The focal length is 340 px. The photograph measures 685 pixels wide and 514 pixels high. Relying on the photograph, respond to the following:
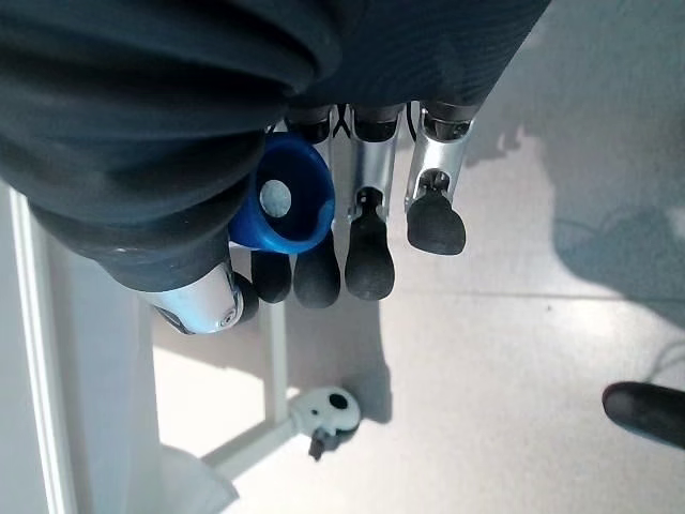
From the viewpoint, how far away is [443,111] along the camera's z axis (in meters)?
0.11

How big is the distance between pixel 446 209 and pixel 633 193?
0.50 meters

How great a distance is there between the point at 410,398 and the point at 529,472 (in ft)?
0.69

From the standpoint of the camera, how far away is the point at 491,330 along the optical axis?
557 millimetres

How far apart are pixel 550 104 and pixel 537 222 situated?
6.57 inches

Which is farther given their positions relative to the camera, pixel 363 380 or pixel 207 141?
pixel 363 380

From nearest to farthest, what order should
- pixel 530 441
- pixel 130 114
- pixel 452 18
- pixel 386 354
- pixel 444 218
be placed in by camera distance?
pixel 130 114
pixel 452 18
pixel 444 218
pixel 530 441
pixel 386 354

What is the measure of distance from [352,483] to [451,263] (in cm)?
52.7

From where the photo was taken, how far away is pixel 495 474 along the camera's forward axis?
562 mm

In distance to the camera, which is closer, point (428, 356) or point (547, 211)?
point (547, 211)

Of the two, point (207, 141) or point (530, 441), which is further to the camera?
point (530, 441)

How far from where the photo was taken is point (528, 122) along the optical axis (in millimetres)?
504

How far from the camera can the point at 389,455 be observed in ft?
2.25

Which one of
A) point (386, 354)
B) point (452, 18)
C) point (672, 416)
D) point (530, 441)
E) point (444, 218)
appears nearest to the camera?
point (452, 18)

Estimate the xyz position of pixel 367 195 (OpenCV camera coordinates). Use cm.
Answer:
(1.7, -3.1, 13.6)

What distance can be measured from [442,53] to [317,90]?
0.03 m

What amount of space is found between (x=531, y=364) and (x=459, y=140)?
52.4 centimetres

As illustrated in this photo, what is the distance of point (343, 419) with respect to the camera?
69.8 cm

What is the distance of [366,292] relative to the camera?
4.51 inches

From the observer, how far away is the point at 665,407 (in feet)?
1.42

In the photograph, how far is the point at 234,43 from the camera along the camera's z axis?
49 mm

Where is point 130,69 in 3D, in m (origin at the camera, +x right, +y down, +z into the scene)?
(-0.027, -0.028, 0.047)

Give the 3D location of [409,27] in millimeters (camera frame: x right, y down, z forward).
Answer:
(18, -52, 72)
